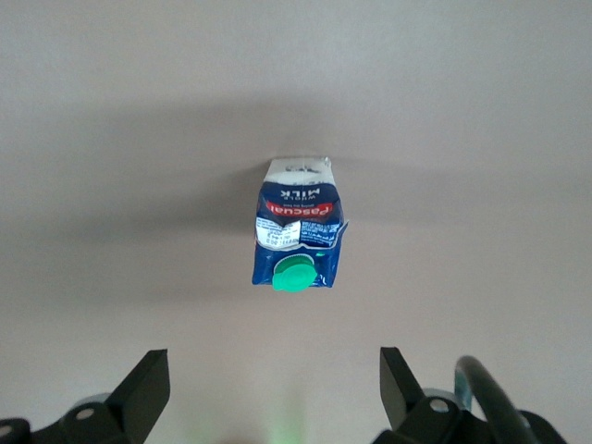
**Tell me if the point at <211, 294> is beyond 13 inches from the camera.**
yes

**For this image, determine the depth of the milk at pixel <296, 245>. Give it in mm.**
Its depth is about 273 millimetres.

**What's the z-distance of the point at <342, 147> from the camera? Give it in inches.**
Its depth is about 17.4 inches.

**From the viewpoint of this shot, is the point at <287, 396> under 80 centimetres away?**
yes

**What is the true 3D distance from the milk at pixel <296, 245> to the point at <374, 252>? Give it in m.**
About 0.254 metres.

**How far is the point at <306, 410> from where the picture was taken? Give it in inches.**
Approximately 24.3 inches.

